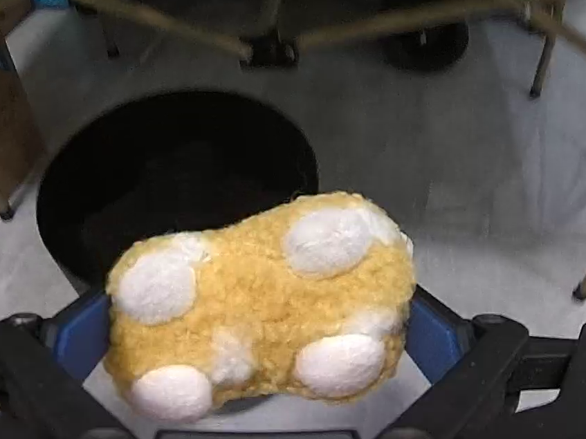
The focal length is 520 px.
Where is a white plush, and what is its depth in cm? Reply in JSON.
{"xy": [154, 293], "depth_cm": 12.0}
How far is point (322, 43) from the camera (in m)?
0.424
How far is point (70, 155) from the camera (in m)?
0.422
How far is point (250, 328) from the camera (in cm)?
12.1
